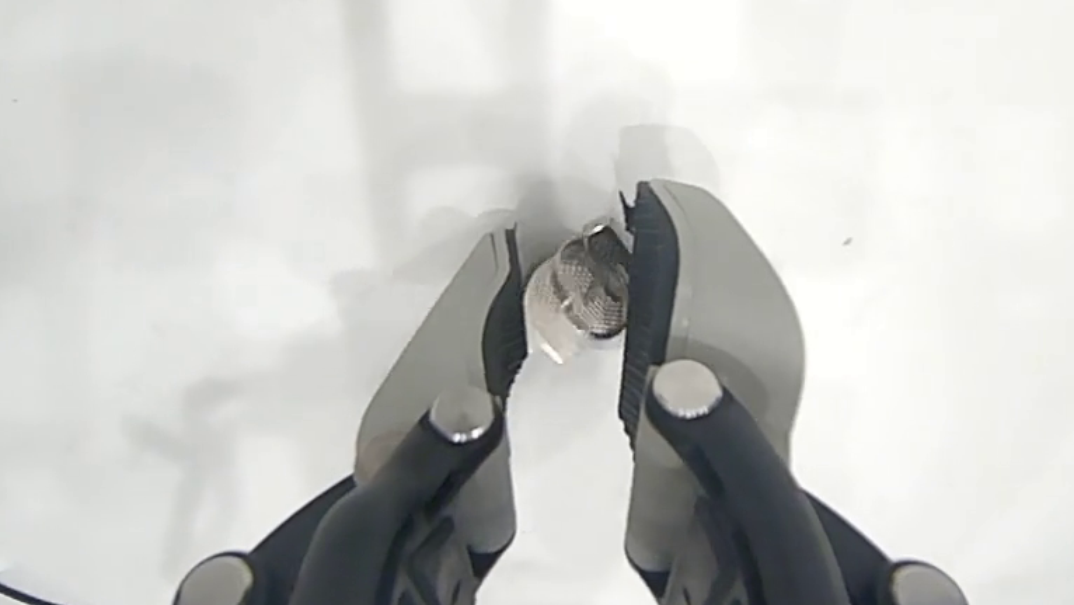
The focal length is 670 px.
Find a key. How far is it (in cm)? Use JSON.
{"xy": [575, 306], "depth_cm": 11.9}
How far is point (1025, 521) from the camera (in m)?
0.20
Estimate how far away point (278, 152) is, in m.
0.12
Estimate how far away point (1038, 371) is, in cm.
16.6
